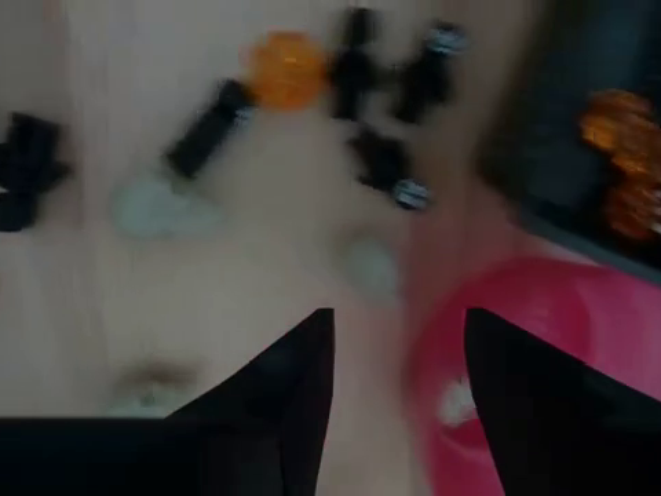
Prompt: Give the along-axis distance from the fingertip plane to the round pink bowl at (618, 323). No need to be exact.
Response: Estimated 7 cm.

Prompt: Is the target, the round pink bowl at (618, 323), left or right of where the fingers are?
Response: For the round pink bowl at (618, 323), it's right.

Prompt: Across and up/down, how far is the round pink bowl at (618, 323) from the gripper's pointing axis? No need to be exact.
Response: Shift 10 cm right and 4 cm down.

